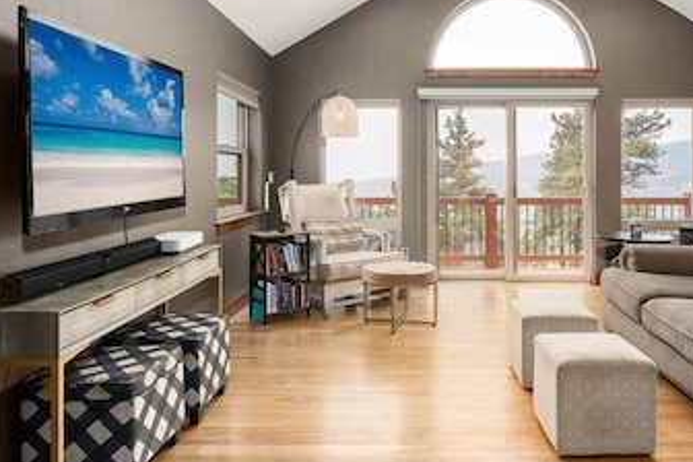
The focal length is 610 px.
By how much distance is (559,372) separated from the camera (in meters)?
2.43

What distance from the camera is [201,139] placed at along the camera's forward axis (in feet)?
14.4

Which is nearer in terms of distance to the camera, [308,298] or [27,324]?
[27,324]

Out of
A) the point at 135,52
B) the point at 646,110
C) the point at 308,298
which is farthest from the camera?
the point at 646,110

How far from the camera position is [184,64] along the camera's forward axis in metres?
4.06

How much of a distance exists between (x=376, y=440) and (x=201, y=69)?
2.82 m

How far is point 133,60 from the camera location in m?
2.93

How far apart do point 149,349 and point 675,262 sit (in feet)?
10.5

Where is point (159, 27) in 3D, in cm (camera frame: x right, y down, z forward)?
(-106, -119, 366)

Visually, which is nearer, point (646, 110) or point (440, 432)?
point (440, 432)

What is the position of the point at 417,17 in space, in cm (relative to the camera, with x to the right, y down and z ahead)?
(73, -217, 601)

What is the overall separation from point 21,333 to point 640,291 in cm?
303

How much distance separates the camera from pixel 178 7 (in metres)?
3.90

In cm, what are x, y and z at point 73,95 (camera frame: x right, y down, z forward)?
(-101, -52, 246)

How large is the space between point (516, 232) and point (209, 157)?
3.20 meters

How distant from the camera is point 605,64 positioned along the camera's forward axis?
580cm

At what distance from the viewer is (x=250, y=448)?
2742mm

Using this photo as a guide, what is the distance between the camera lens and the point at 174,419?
268 centimetres

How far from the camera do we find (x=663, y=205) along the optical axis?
5954 mm

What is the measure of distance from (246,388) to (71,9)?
2024 millimetres

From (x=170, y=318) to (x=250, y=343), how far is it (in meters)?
1.12

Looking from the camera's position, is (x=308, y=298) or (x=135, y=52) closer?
(x=135, y=52)

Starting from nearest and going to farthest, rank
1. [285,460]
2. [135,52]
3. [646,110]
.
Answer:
[285,460] → [135,52] → [646,110]
